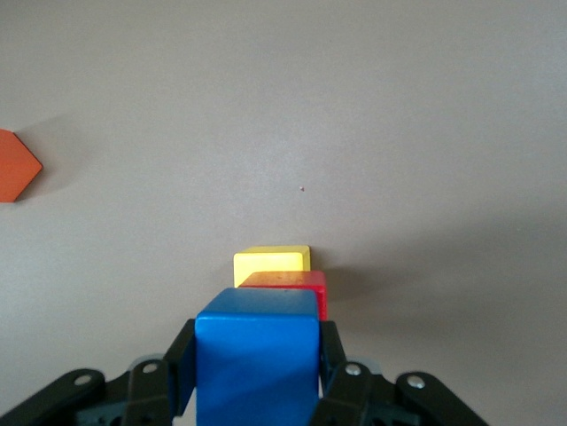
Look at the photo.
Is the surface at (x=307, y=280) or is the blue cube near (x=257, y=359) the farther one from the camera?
The surface at (x=307, y=280).
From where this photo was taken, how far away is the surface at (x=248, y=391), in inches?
5.6 in.
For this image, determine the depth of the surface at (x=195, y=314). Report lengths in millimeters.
302 mm.
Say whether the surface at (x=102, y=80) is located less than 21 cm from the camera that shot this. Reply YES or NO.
NO.
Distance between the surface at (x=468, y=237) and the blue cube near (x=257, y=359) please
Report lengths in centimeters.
19.8 cm.
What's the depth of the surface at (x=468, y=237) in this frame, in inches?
10.3 in.
